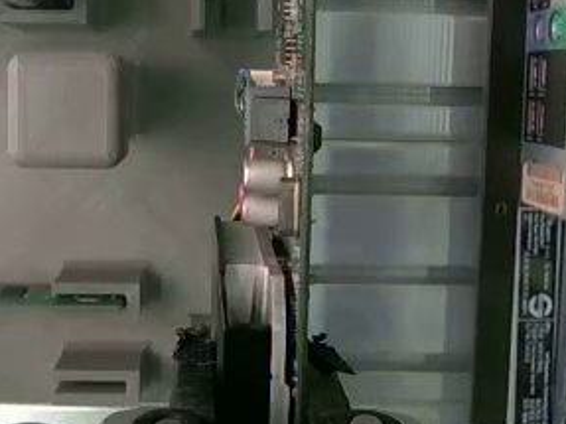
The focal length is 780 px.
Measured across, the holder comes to 29 millimetres.
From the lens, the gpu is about 144 millimetres away.
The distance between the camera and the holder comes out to 192 millimetres.
